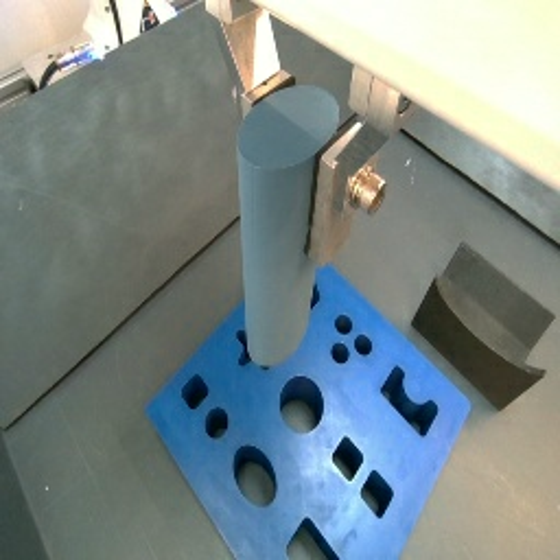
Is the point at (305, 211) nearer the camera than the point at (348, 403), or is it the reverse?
The point at (305, 211)
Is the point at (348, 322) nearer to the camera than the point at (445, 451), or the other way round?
The point at (445, 451)
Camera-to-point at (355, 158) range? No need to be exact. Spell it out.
Eleven centimetres
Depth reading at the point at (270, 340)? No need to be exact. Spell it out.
Seventeen centimetres
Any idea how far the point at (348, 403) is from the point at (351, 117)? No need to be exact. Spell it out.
Forty-one centimetres
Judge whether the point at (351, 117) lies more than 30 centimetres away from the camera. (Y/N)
Y
